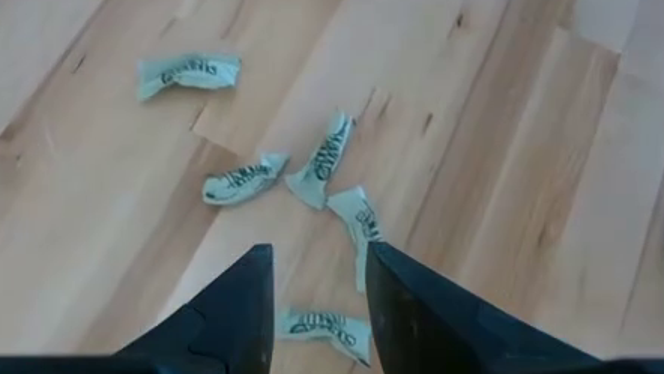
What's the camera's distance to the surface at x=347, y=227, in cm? Looks like 26.7cm.
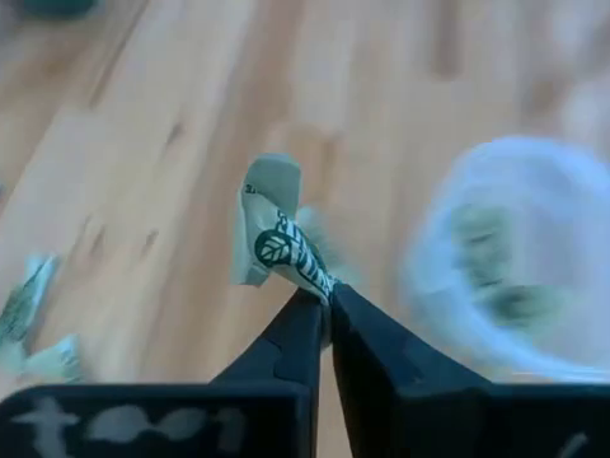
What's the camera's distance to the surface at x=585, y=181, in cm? Looks like 19.5cm.
